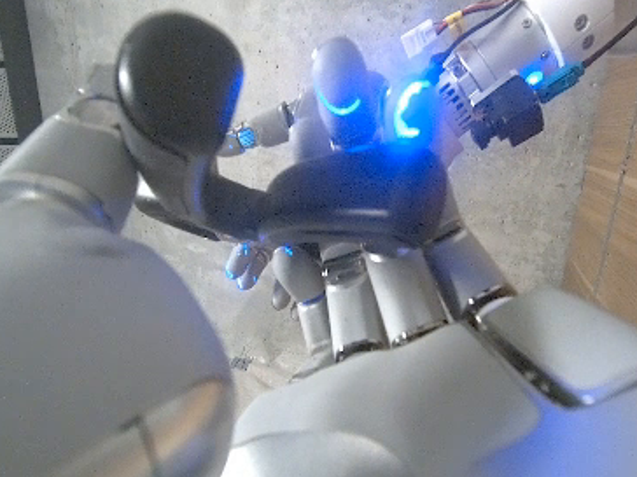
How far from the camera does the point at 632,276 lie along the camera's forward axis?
0.469 metres

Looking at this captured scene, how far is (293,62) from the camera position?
968mm

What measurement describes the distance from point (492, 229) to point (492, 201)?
0.056m

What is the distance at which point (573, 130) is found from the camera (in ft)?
2.366

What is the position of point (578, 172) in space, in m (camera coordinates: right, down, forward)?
(0.509, -0.119, 0.732)

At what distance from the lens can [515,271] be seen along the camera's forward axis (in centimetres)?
82.3

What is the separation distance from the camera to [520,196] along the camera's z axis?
2.576 feet

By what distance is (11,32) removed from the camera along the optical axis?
1219 millimetres

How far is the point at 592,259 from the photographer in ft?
2.029

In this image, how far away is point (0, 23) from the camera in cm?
120.8

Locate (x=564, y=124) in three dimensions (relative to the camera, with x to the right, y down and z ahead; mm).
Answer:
(474, -200, 725)

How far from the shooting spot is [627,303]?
18.55 inches

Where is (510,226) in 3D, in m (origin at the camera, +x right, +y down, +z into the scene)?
(0.411, -0.024, 0.807)
